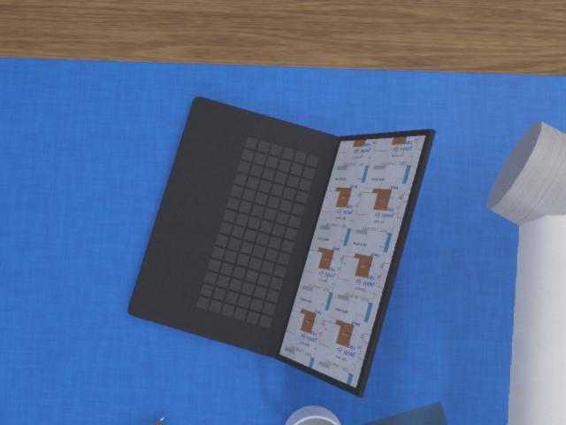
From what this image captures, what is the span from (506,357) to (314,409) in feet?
0.966

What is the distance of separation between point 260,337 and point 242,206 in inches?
7.62

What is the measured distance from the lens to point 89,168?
1.105m

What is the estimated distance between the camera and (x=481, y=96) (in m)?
1.120

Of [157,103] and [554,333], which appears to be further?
[157,103]

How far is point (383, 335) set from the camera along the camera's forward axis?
107.9 centimetres

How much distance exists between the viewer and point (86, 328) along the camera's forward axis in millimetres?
1079

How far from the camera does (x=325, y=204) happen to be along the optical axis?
1072 mm

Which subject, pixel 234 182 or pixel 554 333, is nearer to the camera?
pixel 554 333

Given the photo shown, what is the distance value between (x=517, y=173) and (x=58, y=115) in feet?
2.276

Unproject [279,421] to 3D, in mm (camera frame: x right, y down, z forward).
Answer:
(-4, 303, 1065)

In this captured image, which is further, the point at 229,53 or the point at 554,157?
the point at 229,53

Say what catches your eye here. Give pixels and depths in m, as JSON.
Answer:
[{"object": "laptop", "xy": [282, 238], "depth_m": 1.082}]

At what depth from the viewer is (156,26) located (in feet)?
6.304

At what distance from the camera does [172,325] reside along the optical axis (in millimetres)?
1068

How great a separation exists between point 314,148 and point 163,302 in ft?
1.046

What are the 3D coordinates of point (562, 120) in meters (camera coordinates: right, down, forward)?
(0.426, -0.139, 1.116)

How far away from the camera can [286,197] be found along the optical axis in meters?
1.088
